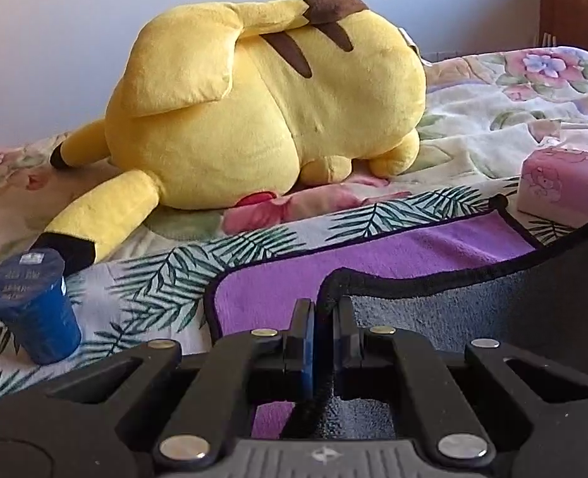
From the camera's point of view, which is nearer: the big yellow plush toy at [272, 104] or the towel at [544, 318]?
the towel

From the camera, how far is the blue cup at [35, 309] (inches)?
11.2 in

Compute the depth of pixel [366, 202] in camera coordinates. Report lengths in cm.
50.4 cm

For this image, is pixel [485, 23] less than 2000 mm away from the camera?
yep

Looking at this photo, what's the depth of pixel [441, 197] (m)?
0.462 m

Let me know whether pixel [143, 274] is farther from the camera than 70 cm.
nope

